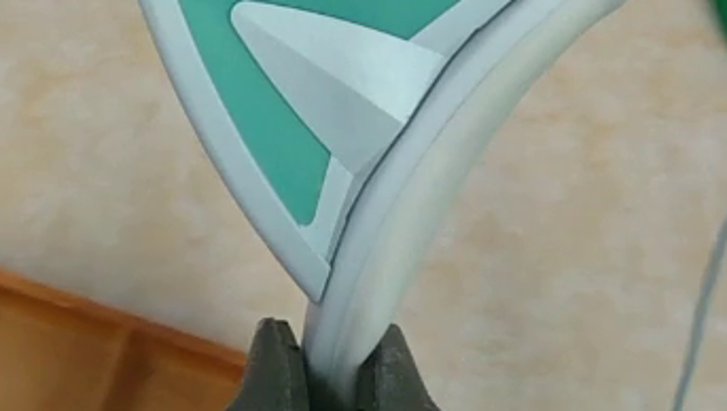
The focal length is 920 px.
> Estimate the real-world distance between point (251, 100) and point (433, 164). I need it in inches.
I'd say 1.0in.
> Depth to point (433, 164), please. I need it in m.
I'd estimate 0.115m.
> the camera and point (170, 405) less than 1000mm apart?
Yes.
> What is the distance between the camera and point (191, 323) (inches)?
It's about 19.3in away.
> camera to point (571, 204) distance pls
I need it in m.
Somewhere near 0.587m.
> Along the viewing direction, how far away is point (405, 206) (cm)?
11.6cm or so.
